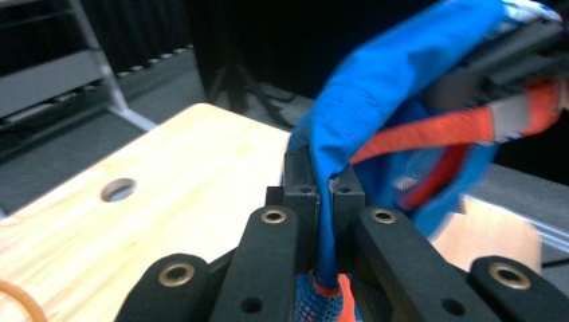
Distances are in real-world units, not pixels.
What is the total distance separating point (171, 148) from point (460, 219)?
45.3cm

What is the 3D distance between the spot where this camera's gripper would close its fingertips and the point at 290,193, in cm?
3.5

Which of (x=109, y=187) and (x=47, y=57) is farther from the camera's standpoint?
(x=47, y=57)

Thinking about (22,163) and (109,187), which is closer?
(109,187)

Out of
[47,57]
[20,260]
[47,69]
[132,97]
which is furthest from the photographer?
[132,97]

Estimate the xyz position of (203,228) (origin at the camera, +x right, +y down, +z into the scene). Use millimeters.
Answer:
(-105, 87, 375)

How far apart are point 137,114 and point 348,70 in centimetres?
184.3

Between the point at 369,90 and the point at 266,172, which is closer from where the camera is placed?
the point at 369,90

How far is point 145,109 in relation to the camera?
5.771 feet

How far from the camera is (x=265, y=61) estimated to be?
1579 mm

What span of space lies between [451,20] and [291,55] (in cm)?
144.2

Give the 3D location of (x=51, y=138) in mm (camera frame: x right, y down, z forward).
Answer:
(-1266, -123, 1570)

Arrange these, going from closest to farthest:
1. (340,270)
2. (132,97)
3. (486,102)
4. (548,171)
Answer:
1. (340,270)
2. (486,102)
3. (548,171)
4. (132,97)

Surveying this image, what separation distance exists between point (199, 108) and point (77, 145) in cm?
129.2

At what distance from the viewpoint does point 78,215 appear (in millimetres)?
398

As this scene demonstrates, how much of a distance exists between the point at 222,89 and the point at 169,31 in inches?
43.46

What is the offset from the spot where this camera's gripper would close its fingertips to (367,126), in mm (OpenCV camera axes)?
(16, -18, -25)

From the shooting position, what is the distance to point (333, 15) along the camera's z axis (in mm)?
1194

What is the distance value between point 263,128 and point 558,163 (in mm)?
1270

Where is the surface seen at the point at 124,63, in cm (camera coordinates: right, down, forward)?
(-114.6, -69.9, 206.7)

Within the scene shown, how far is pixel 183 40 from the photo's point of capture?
240.1 cm

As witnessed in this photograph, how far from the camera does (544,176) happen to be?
1.196 metres

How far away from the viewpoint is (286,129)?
1.539 metres

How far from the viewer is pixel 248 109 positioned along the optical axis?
1712 mm

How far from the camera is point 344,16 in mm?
1169

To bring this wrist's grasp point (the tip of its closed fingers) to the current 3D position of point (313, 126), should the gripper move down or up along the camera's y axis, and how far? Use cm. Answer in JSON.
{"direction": "up", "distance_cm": 1.8}

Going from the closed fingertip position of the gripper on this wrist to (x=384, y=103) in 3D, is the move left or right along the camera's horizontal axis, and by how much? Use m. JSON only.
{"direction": "right", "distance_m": 0.025}
